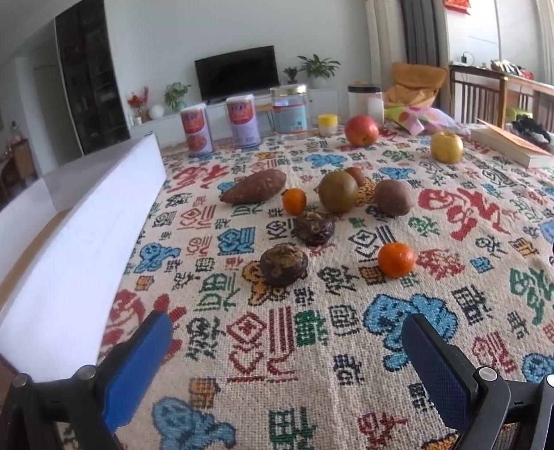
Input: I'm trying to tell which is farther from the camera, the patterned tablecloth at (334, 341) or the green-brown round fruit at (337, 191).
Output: the green-brown round fruit
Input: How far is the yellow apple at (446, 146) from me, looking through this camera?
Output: 402 mm
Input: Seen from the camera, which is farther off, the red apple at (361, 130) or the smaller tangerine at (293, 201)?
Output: the red apple
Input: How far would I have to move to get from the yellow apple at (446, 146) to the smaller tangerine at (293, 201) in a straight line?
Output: 306 mm
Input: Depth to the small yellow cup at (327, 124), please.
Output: 608 mm
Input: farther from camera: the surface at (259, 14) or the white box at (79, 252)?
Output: the surface at (259, 14)
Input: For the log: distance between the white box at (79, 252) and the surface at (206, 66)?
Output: 3019 mm
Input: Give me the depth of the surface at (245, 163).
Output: 531 mm
